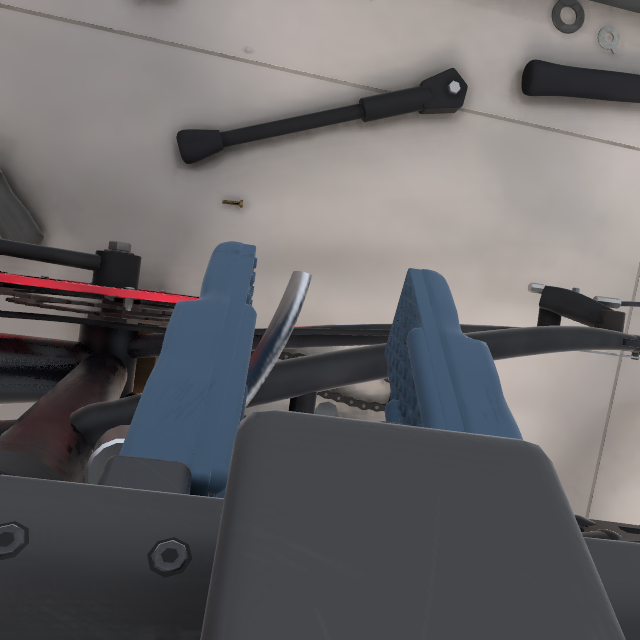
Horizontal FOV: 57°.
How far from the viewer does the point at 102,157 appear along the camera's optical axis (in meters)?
0.52

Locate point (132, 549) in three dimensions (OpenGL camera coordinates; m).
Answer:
(-0.021, -0.026, -0.065)

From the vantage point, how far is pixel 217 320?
11.8 cm

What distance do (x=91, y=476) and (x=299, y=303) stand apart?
0.07 m

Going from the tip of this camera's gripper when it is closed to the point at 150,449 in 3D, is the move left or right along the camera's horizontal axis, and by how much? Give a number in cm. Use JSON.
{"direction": "left", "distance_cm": 2.7}

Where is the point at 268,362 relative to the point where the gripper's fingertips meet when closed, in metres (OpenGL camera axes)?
(-0.014, -0.016, 0.011)

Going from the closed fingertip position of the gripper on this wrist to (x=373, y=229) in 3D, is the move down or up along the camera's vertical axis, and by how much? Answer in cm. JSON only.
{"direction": "up", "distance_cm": 8.1}

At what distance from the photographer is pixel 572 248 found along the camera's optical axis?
582mm

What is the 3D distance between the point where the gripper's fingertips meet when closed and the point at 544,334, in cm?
22.6

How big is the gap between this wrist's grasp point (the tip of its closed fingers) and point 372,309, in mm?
403

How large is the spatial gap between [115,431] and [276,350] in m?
0.05

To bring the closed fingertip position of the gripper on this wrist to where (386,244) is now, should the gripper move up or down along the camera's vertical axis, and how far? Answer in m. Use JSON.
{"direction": "up", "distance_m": 0.067}

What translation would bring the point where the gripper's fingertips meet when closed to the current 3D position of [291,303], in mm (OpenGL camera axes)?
(-9, -1, 9)

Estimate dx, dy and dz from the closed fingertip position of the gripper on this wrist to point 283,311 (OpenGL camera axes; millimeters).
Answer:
(-11, -3, 7)

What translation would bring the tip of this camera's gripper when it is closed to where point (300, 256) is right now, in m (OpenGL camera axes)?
(-0.020, 0.054, -0.389)

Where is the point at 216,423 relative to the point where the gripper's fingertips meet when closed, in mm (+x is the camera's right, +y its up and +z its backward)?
(-18, -23, 62)

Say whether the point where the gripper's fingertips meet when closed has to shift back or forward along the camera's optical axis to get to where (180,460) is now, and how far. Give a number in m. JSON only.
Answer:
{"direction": "back", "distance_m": 0.070}

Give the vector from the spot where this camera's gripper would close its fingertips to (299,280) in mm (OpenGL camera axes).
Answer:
(-7, 5, 8)

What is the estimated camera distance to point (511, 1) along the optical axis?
56.5 cm
